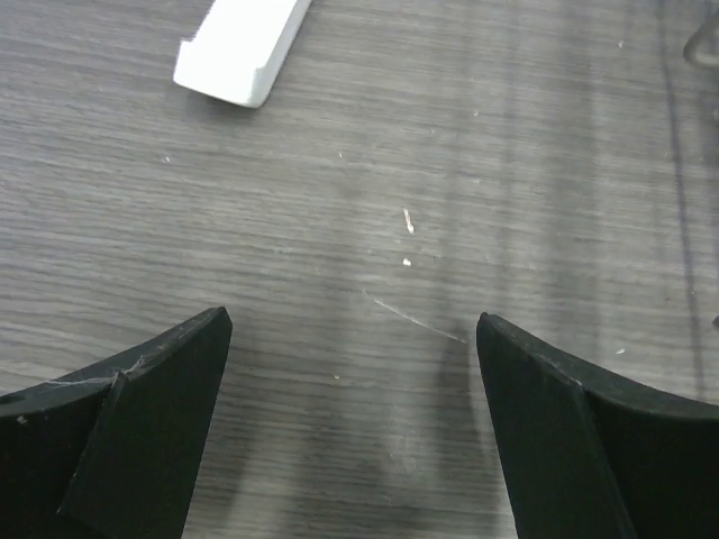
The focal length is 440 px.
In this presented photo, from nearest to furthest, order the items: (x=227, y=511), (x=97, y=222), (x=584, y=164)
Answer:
(x=227, y=511) → (x=97, y=222) → (x=584, y=164)

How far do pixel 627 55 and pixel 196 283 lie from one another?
0.744 feet

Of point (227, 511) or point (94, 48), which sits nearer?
point (227, 511)

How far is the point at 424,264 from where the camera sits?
0.555 ft

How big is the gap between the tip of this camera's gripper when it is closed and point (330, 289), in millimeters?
19

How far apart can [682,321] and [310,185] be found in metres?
0.155

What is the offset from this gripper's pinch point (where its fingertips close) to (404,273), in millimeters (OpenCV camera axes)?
(19, -16, 18)

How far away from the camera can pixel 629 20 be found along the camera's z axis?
0.221 m

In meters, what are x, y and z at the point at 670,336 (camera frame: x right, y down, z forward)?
(0.119, 0.025, 0.167)

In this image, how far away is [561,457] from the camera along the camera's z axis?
0.295 ft

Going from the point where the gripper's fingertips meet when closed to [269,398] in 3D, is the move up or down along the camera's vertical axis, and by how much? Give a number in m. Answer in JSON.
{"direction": "down", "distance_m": 0.026}

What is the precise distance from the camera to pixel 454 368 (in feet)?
0.513

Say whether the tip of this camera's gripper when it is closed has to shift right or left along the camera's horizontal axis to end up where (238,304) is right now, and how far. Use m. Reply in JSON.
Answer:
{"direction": "left", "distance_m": 0.041}

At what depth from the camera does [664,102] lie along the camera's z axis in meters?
0.205

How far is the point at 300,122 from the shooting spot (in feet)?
0.612

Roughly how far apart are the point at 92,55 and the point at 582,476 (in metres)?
0.234

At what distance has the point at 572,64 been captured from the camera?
209 millimetres

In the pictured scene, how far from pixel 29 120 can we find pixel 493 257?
0.196 meters

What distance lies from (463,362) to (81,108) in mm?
185

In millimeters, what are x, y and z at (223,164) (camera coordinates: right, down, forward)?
(-55, -43, 177)

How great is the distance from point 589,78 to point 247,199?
0.169m

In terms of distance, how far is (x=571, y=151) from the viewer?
19.2 centimetres

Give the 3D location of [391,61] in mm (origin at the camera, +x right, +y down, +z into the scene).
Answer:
(15, -97, 201)

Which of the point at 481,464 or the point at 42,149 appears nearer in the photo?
the point at 481,464

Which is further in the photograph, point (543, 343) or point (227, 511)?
point (227, 511)

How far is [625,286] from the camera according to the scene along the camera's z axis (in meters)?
0.172

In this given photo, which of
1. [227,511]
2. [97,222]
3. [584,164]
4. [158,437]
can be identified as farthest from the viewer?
[584,164]
